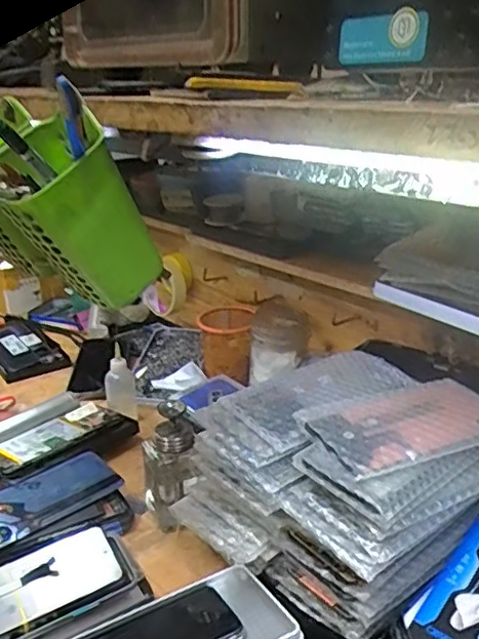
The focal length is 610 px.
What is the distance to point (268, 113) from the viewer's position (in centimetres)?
28.6

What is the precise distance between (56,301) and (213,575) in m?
0.684

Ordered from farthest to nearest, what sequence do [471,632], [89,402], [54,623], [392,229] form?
[89,402] → [392,229] → [54,623] → [471,632]

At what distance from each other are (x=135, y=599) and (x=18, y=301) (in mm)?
691

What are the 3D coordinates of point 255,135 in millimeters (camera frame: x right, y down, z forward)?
(8, -89, 297)

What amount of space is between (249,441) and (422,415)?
14.0cm

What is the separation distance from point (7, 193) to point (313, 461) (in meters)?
0.282

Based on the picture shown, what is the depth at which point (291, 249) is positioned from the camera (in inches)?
28.75

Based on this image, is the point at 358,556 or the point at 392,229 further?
the point at 392,229

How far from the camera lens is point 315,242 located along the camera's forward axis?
0.722 meters

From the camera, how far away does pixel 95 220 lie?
0.386m

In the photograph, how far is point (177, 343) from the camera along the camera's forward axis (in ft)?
2.978

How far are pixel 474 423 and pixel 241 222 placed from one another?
401 mm

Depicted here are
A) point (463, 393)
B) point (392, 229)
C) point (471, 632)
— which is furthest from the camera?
point (392, 229)

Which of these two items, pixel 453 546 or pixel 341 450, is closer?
pixel 341 450

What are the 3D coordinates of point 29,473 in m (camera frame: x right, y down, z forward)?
(-0.214, 0.156, 0.613)

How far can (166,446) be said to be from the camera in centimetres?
56.8

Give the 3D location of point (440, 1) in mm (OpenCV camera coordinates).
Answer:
(106, -167, 322)

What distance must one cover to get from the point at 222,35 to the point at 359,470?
300 millimetres

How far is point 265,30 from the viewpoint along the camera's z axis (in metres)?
0.396

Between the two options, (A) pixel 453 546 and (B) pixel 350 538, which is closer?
(B) pixel 350 538

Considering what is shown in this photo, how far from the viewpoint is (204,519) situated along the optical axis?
513mm

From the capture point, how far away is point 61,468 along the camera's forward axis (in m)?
0.622
